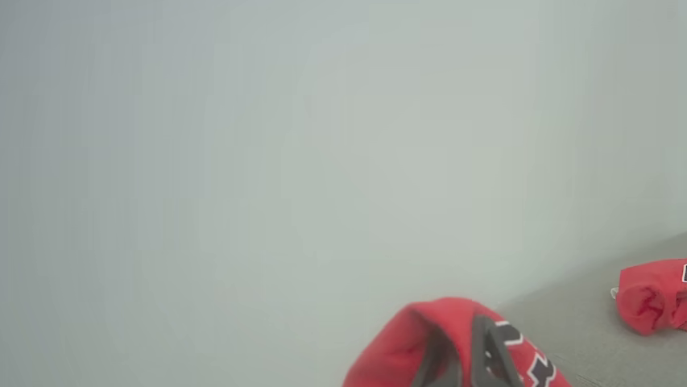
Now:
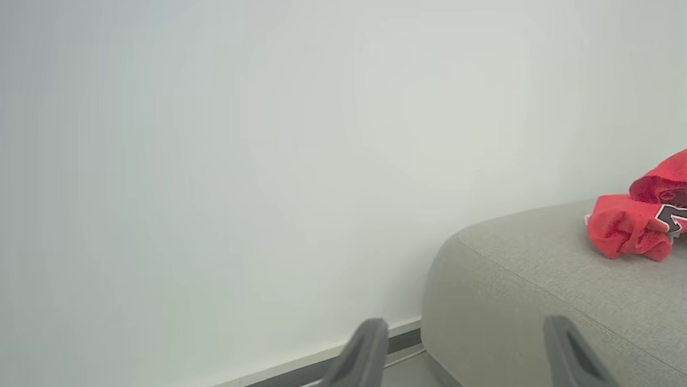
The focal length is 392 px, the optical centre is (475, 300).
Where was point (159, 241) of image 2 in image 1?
[215, 374]
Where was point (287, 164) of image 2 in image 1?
[324, 283]
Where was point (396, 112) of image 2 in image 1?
[417, 217]
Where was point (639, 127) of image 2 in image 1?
[645, 178]
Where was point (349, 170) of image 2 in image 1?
[379, 277]
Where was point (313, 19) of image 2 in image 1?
[335, 155]
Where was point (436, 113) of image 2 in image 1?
[453, 210]
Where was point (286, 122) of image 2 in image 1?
[319, 248]
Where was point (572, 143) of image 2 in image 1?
[583, 207]
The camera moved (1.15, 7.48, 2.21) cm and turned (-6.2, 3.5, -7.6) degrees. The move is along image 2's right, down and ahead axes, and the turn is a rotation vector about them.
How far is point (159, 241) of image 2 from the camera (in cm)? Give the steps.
Match in image 1: (215, 374)
Lens distortion: too large to triangulate
Depth by eye ≈ 51.2 cm
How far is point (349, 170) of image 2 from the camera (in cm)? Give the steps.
Match in image 1: (379, 277)
Lens distortion: small
With the camera's turn undone = (379, 277) rotated by (6.2, -3.5, 7.6) degrees = (359, 219)
Parallax in y = 219 - 170 = 49 px
Pixels from centre = 219 - 300 = -81 px
Depth = (focal length · move down - pixels from centre · move ahead) / parallax = (392 · 7.48 - (-81) · 2.21) / 49 = (2932.16 - (-179.01)) / 49 = 3111.17 / 49 = 63.5 cm
